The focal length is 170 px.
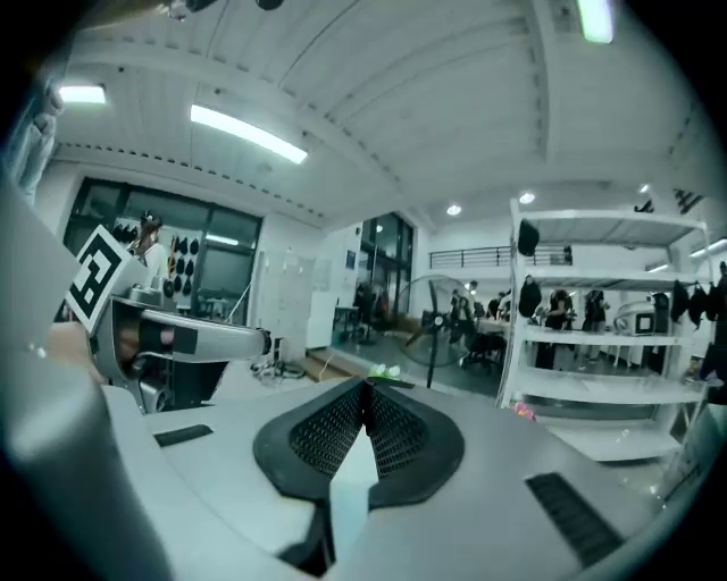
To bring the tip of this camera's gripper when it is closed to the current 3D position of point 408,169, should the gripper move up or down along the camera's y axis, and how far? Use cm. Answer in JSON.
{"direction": "up", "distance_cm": 167.6}

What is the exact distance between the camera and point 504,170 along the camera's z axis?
137.6cm

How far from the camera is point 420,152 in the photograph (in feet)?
5.269

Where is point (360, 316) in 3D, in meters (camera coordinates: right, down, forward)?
(-0.115, 0.597, 4.522)

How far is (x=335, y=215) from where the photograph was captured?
128.30 inches

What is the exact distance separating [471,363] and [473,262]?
5.248 metres

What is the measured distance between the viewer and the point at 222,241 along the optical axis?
7.761ft

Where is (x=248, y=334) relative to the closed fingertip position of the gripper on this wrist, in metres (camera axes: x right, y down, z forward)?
(-0.090, -0.019, 0.018)

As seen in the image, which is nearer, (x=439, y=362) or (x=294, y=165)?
(x=439, y=362)

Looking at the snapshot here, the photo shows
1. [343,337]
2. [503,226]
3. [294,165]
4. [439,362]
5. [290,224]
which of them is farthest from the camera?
[503,226]

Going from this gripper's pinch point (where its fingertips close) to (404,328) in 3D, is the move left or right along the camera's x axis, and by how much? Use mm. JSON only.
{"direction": "right", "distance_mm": 368}

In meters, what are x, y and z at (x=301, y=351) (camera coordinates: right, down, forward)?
(-1.091, 0.993, 2.773)

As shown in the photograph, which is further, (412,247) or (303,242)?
(412,247)

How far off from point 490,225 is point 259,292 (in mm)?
7884

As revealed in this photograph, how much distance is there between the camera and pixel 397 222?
6.413m

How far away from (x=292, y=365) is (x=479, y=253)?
7356mm

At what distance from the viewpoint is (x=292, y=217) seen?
118.72 inches

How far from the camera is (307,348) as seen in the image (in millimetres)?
2946

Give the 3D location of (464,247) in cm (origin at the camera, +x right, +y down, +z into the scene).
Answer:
(415.6, -192.3, 649.5)

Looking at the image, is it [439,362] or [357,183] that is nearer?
[439,362]

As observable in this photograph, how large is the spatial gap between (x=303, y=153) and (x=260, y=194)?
1667 millimetres

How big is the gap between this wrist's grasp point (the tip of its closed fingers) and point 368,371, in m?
2.451

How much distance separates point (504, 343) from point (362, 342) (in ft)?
8.836

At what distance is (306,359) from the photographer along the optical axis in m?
2.727

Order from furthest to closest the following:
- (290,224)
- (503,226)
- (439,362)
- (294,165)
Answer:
(503,226) → (290,224) → (294,165) → (439,362)

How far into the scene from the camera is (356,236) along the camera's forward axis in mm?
4328

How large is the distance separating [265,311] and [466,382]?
9.510ft
